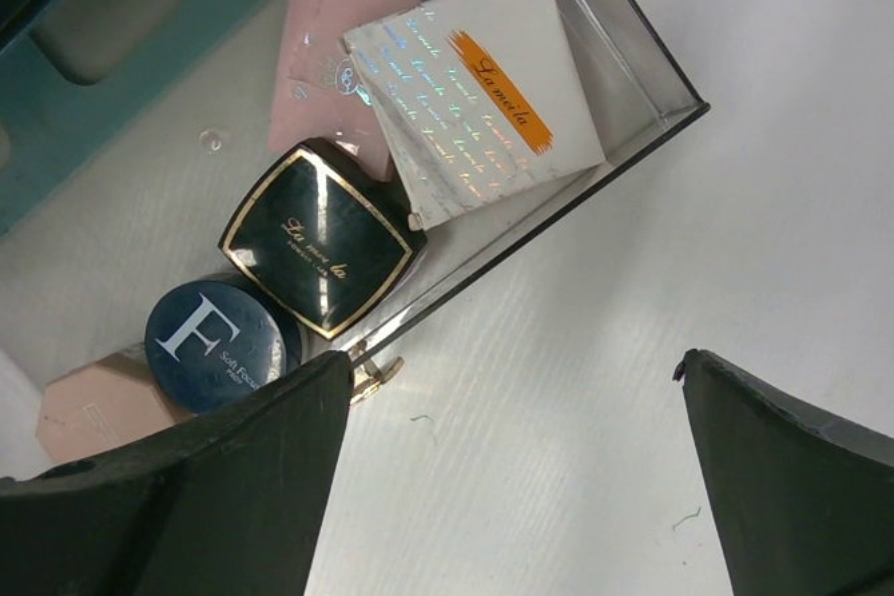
Q1. Would moving the gripper 7cm in its pointing direction leave it still before the pink square at (318,54)? True or false?
A1. true

Q2. Is the gripper going to be short of the black square compact at (321,237) even after moving 5cm in the direction it points? True or false?
A2. true

Q3. Check whether the pink square at (318,54) lies right of the TCP. True or false?
A3. false

